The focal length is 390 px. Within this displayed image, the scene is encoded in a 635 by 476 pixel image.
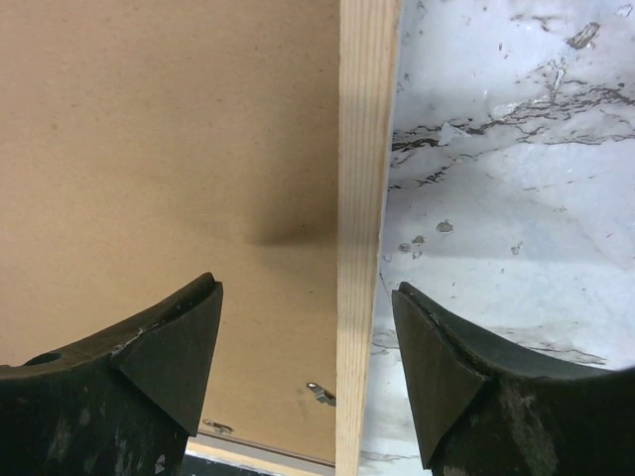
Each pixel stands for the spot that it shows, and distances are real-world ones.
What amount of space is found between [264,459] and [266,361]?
0.11m

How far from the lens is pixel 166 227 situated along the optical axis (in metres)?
0.17

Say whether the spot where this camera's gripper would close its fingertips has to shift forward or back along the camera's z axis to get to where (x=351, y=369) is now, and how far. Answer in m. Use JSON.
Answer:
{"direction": "forward", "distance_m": 0.039}

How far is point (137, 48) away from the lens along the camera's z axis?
0.13 m

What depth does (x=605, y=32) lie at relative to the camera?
105 mm

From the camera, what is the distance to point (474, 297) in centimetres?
16.9

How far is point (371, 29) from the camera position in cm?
10.3

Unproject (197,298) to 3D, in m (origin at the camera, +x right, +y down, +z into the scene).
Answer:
(-0.039, 0.019, 0.125)

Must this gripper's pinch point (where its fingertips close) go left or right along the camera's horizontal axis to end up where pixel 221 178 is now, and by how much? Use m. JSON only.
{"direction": "left", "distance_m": 0.033}

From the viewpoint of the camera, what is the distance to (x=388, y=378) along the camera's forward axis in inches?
8.53

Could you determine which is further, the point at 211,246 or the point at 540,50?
the point at 211,246

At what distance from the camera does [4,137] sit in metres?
0.17

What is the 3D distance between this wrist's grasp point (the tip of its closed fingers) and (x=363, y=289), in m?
0.02

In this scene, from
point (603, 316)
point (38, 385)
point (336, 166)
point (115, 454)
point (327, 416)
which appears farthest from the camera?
point (327, 416)

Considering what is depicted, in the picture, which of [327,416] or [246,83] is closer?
[246,83]

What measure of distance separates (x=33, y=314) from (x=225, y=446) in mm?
159

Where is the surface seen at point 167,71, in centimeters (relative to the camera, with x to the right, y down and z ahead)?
(-5.3, -5.8, 13.2)

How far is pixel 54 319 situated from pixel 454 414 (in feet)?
0.83

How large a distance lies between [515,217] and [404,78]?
0.214 feet

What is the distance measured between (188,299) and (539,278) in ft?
0.44

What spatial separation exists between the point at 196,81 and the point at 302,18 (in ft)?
0.14

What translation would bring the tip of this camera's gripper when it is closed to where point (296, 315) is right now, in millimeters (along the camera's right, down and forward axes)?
(-6, 17, 40)

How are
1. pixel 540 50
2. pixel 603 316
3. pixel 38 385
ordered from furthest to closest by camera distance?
pixel 603 316 → pixel 540 50 → pixel 38 385

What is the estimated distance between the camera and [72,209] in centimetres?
18.2

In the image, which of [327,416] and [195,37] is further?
[327,416]

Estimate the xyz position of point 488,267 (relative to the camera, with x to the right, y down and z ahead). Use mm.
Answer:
(69, 11, 158)

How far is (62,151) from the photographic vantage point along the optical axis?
16.3 centimetres
